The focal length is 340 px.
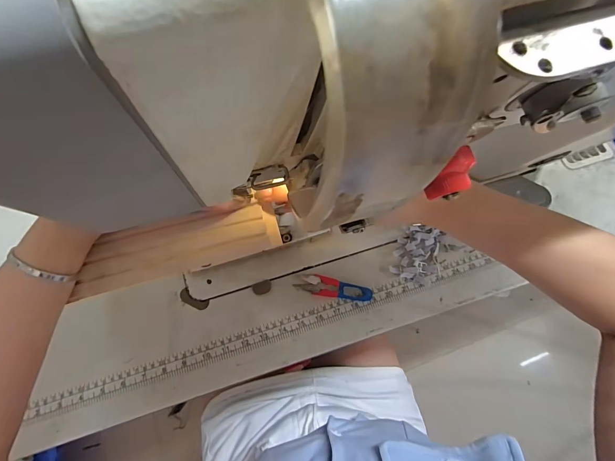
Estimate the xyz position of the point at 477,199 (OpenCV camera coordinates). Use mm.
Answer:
(140, -26, 291)

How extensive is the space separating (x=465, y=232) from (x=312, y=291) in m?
0.22

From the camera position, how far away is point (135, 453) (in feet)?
3.67

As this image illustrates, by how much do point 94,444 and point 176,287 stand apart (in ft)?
3.48

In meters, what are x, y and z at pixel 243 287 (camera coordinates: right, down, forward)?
(-0.088, 0.078, 0.460)

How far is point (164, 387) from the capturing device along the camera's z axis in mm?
421

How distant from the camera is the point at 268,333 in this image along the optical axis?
0.45 metres

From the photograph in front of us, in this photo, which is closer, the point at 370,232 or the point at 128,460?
the point at 370,232

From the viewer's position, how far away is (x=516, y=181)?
1.410 feet

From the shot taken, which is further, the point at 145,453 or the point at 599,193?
the point at 145,453

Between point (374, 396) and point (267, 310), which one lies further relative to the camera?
point (374, 396)

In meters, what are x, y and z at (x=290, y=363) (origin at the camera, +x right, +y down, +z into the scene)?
(-0.024, 0.170, 0.446)

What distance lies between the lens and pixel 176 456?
44.55 inches

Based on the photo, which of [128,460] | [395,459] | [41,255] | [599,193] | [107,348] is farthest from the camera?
[128,460]

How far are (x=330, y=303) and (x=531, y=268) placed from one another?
0.783ft

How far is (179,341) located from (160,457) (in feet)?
3.19

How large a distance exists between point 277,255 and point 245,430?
30.6 centimetres

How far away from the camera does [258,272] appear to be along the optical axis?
465 mm

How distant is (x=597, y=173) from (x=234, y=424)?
0.71 meters

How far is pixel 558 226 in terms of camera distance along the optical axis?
0.29m

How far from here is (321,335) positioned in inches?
18.10

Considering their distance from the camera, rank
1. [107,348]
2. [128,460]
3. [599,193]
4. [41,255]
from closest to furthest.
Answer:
[41,255]
[107,348]
[599,193]
[128,460]

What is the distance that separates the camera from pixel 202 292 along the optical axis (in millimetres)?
455
